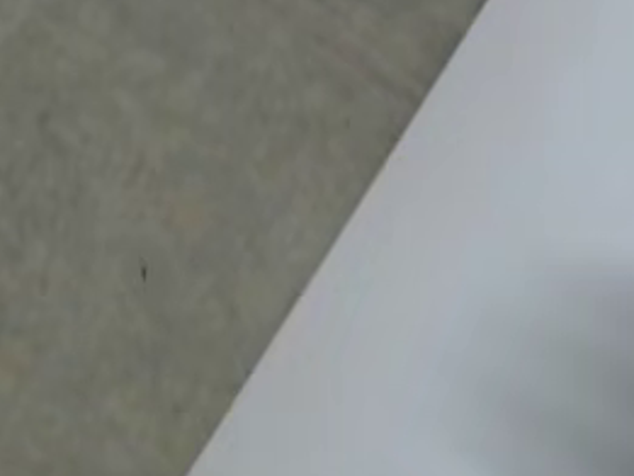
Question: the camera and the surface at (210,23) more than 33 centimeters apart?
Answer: Yes.

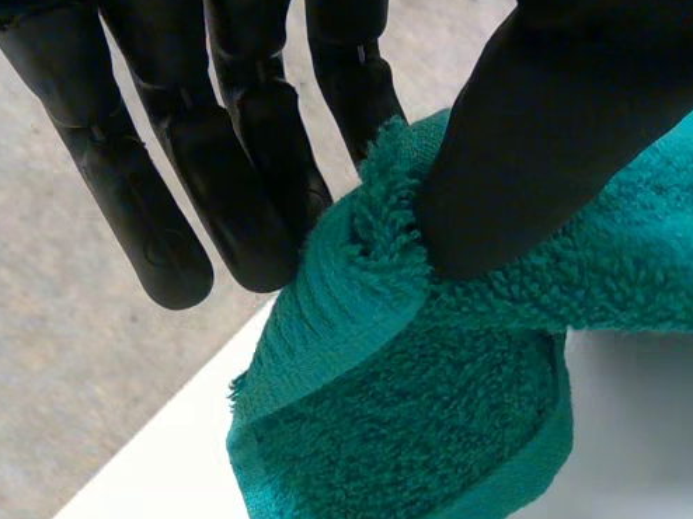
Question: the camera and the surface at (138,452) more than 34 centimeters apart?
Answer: Yes.

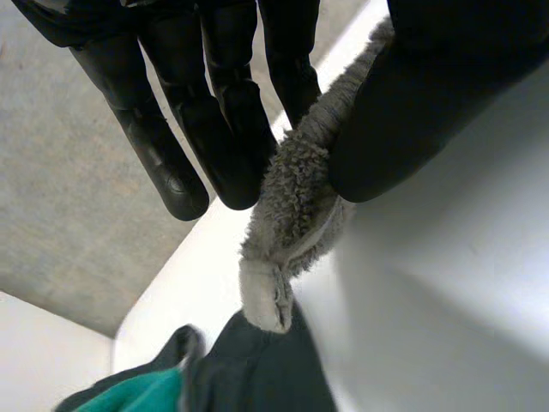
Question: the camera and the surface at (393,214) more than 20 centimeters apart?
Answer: Yes.

